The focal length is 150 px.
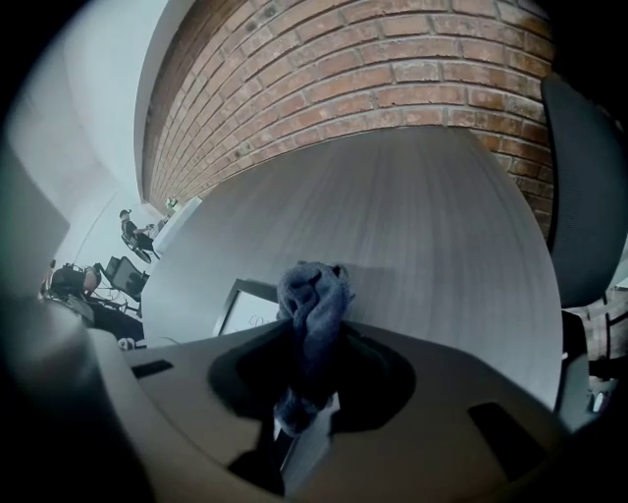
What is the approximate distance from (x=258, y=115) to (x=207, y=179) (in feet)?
2.27

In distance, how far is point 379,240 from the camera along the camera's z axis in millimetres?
158

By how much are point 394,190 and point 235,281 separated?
0.895ft

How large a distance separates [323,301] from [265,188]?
38.2 cm

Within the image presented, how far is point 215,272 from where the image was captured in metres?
0.26

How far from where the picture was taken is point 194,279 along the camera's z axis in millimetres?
281

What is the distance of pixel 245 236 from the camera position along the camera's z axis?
11.03 inches

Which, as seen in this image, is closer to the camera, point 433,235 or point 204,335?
point 433,235

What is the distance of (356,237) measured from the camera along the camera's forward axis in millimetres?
173

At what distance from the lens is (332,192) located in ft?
0.80

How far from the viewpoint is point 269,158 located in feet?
1.85

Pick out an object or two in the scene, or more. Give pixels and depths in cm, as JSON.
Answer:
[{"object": "cloth", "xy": [312, 306], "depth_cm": 9.1}]

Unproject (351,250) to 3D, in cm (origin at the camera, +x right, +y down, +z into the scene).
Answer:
(4.4, 0.1, 16.6)

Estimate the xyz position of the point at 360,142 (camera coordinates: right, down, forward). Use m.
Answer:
(0.122, -0.274, 0.324)

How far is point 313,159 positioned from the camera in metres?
0.36

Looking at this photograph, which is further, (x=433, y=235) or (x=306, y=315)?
(x=433, y=235)

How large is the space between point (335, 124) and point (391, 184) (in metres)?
0.33

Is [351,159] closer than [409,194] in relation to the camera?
No
